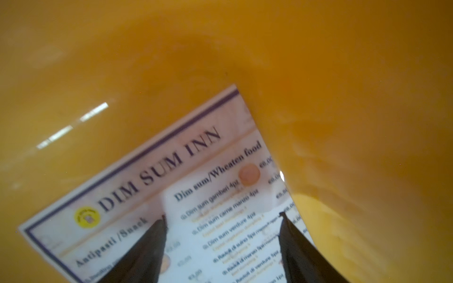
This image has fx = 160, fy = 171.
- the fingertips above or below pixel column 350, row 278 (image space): above
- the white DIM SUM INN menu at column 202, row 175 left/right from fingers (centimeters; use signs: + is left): 1.3
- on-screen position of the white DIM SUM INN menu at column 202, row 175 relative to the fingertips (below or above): above
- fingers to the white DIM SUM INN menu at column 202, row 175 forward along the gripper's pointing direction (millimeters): 13
